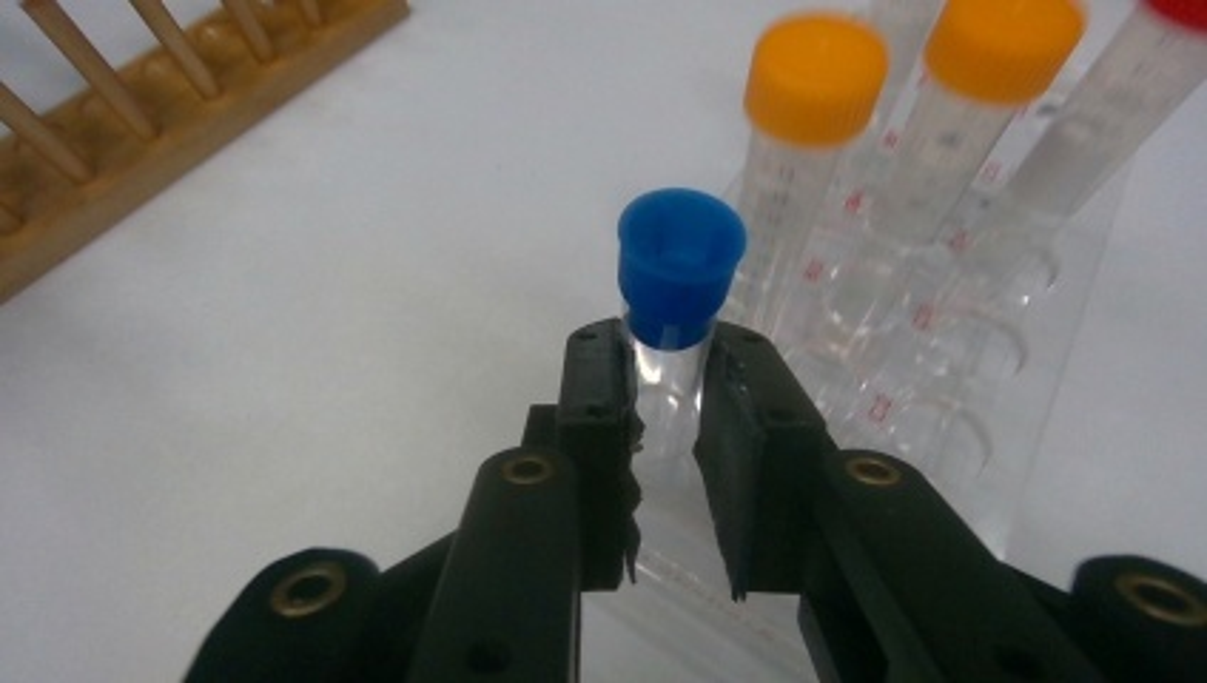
Question: camera to the blue cap at pixel (681, 229) distance pls
(Unit: cm) A rough figure will do. Return JSON.
Answer: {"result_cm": 7}

